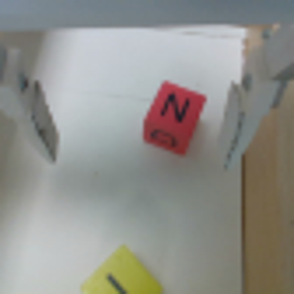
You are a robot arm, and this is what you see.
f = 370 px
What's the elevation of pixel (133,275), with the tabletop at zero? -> 0.028m
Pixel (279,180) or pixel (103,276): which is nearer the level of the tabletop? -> pixel (103,276)
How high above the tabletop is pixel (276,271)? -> 0.057m
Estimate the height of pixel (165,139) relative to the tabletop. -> 0.021m
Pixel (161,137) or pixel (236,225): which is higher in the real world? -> pixel (161,137)
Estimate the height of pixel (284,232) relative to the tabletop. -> 0.069m
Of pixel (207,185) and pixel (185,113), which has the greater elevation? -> pixel (185,113)
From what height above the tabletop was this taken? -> 0.256m
